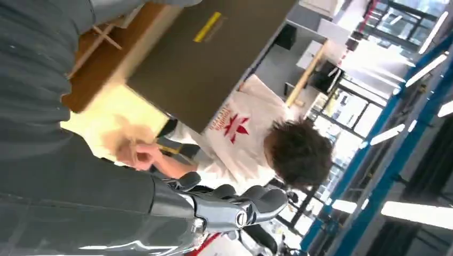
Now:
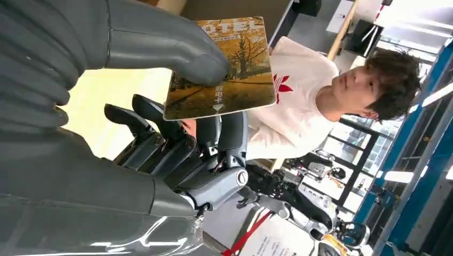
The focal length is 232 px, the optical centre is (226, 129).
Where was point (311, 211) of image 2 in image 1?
[260, 235]
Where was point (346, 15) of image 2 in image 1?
[315, 55]
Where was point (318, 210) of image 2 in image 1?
[266, 235]
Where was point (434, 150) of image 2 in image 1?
[375, 186]
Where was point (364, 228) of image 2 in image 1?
[305, 255]
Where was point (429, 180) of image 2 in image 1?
[368, 212]
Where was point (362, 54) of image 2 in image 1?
[326, 91]
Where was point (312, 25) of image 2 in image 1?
[285, 57]
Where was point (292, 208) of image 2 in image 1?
[242, 231]
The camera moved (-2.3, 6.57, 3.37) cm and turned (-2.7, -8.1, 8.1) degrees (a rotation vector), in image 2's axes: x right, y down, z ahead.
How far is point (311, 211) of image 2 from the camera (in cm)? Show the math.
Match in image 1: (260, 235)
Lens distortion: small
With the camera's turn undone = (260, 235) rotated by (2.7, 8.1, -8.1) degrees = (308, 217)
Parallax in y = 217 - 211 = 6 px, too small to triangulate
Estimated depth ≈ 182.6 cm
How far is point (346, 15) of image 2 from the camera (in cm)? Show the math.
Match in image 1: (315, 55)
Lens distortion: small
With the camera's turn undone = (315, 55) rotated by (2.7, 8.1, -8.1) degrees = (344, 22)
Parallax in y = 22 - 15 = 7 px, too small to triangulate
Estimated depth ≈ 254.3 cm
